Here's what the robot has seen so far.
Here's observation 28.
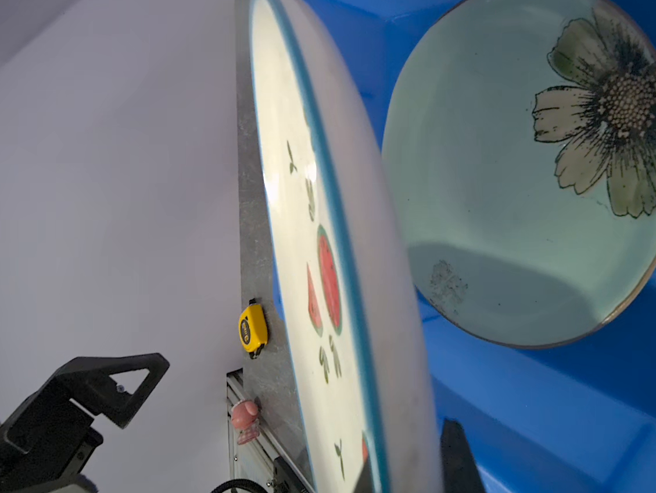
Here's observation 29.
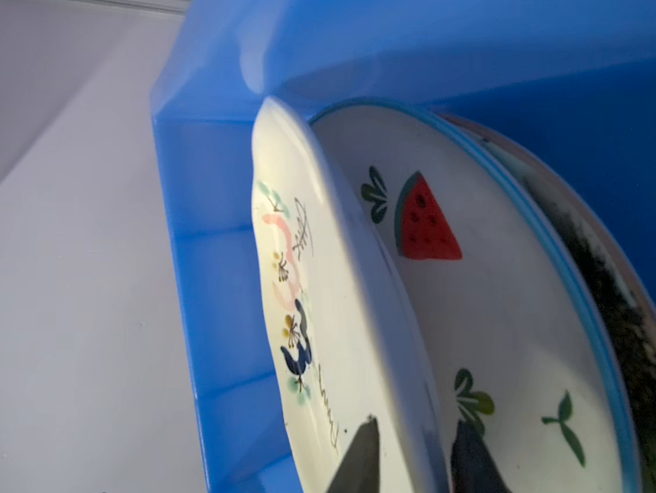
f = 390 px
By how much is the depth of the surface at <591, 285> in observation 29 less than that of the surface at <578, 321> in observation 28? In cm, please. 9.9 centimeters
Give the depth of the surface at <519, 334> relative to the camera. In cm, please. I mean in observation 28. approximately 21.3 centimeters
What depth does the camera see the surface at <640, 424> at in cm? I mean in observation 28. approximately 17.5 centimeters
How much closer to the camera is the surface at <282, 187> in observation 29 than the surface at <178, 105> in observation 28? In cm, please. 52.6 centimeters
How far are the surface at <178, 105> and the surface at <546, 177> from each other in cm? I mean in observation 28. approximately 60.5 centimeters
